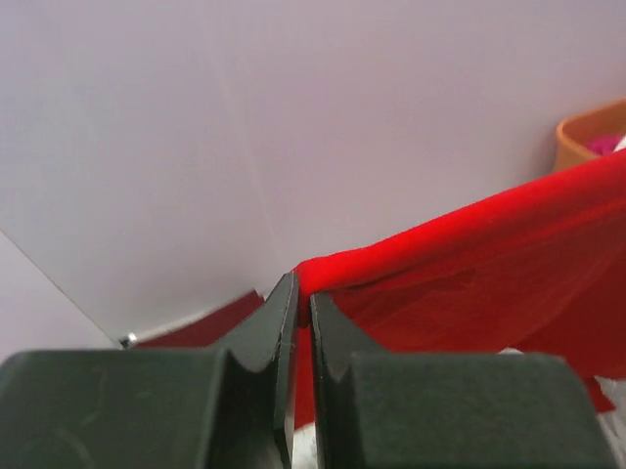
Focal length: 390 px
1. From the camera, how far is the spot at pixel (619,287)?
The depth is 7 inches.
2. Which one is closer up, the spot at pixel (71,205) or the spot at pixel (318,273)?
Pretty sure it's the spot at pixel (318,273).
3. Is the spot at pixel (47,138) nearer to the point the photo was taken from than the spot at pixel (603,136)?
yep
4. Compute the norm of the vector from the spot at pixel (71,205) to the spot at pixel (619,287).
Looks like 25 inches.
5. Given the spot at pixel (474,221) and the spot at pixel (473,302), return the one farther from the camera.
The spot at pixel (473,302) lies farther out.
